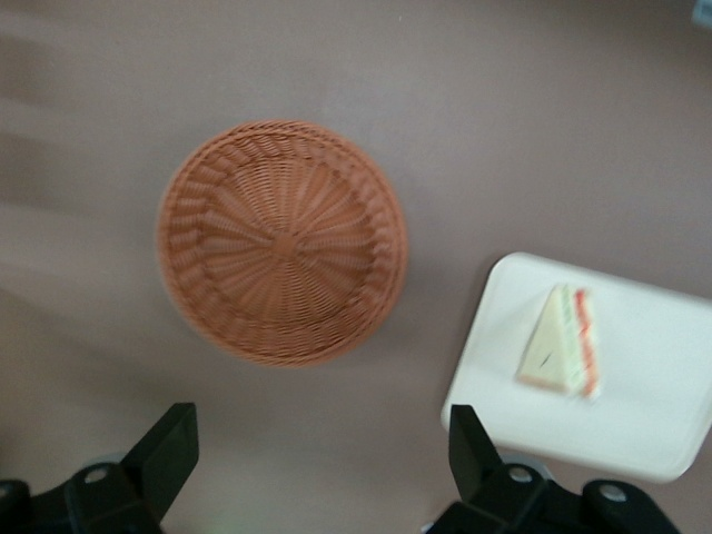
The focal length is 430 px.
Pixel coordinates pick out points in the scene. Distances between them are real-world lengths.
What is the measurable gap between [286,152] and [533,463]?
1.836ft

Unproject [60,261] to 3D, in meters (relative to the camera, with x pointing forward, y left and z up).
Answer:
(0.562, 0.391, 0.014)

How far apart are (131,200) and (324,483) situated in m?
0.48

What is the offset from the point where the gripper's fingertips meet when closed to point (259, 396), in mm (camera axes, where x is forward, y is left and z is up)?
(442, 127, -122)

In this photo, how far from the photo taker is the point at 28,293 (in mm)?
570

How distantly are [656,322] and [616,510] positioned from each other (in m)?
0.61

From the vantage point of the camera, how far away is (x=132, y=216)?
55.0 centimetres

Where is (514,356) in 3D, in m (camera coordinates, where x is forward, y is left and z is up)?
(0.595, -0.215, -0.116)

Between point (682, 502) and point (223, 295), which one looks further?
point (682, 502)

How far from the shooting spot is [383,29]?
1.657 feet

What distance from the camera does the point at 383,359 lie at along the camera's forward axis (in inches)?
23.42

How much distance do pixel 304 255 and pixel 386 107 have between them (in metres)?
0.21

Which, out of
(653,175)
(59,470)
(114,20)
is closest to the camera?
(114,20)

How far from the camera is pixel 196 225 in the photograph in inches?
21.02

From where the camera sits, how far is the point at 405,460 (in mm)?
630

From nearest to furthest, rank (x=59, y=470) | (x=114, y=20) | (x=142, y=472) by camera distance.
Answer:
(x=142, y=472) → (x=114, y=20) → (x=59, y=470)

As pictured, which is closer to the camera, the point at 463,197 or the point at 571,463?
the point at 463,197

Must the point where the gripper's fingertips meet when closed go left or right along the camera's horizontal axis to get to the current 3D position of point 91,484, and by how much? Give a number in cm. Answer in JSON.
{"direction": "left", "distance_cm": 5.0}

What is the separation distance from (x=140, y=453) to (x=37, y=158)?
57.3cm

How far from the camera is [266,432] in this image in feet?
2.03

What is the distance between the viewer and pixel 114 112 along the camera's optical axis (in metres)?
0.52

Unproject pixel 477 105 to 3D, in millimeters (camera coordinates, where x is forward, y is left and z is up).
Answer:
(524, -145, 204)

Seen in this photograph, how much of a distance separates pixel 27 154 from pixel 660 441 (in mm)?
943

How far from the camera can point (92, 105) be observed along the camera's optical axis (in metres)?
0.52

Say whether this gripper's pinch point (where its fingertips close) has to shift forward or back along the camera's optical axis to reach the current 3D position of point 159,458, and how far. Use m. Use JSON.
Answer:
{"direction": "back", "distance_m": 0.043}

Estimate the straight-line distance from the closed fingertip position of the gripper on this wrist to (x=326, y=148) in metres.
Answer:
0.38

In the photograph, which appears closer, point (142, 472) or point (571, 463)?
point (142, 472)
